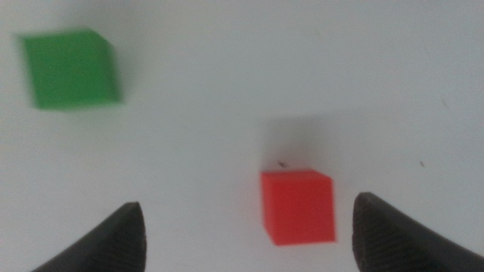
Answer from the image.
**Question:** Rotate this picture by 180°. Which side is the red cube seen at x=298, y=190 on relative to the green cube seen at x=69, y=56, right or left?
**Answer:** left

**Question:** Would a coin placed midway between the red cube seen at x=298, y=190 and the green cube seen at x=69, y=56 be on the right of the green cube seen at x=69, y=56 in the photo?
**Answer:** yes

